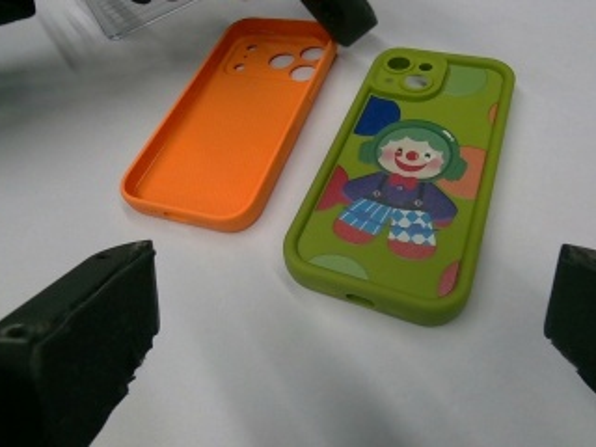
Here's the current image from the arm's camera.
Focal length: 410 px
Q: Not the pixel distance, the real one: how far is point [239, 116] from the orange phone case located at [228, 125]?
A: roughly 9 millimetres
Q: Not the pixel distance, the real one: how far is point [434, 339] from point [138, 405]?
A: roughly 114 millimetres
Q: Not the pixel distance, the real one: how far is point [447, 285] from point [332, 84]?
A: roughly 144 millimetres
